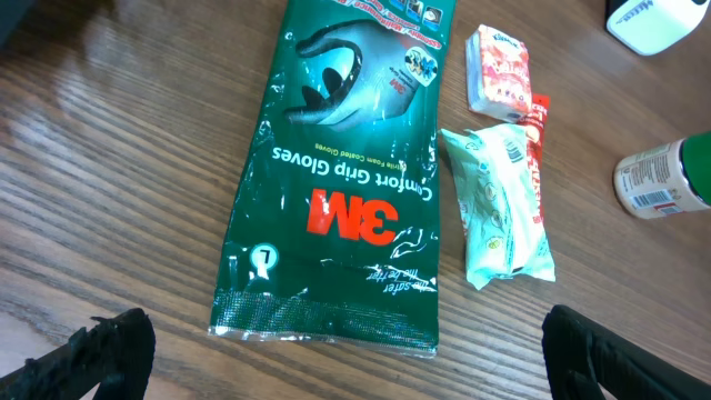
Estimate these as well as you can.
### how far left-right is the bottle at (662, 177) relative to the hand
[A] left: 27.2 cm
[B] right: 27.2 cm
[B] right: 27.2 cm

### The green glove pack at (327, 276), left or right of the fingertips, and how much?
Left: 1.7 cm.

### left or right for the pale green packet at (507, 240)
[A] left
[B] right
[B] right

### Is the green cap on the left or right of the gripper as seen in the photo?
[A] right
[B] left
[A] right

### How much reach is still needed along the approach axis to get level with the bottle at (662, 177)?
[A] 22.3 cm
[B] 48.4 cm
[A] 22.3 cm

